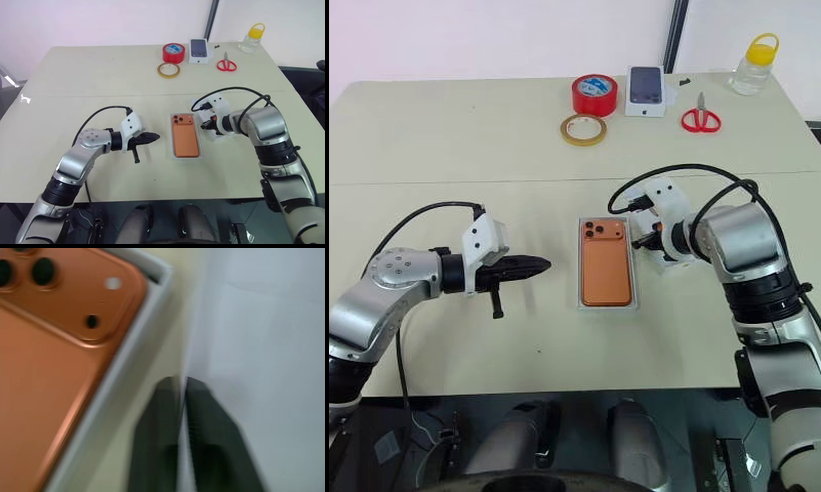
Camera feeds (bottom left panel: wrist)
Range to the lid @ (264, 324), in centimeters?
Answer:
Maybe 10.3 centimeters.
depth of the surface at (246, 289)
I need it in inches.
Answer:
Close to 4.2 inches.
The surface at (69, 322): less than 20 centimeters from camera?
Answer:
Yes.
